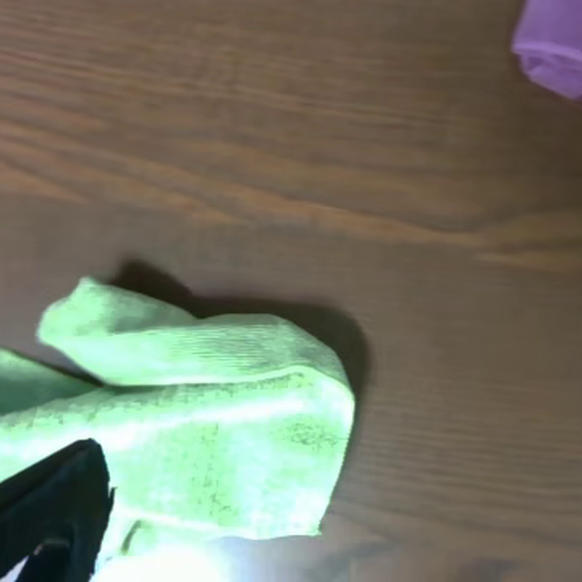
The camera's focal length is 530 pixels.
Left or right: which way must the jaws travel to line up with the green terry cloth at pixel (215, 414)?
left

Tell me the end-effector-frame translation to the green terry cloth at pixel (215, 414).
left: 0.070 m, then down: 0.109 m, then forward: 0.158 m

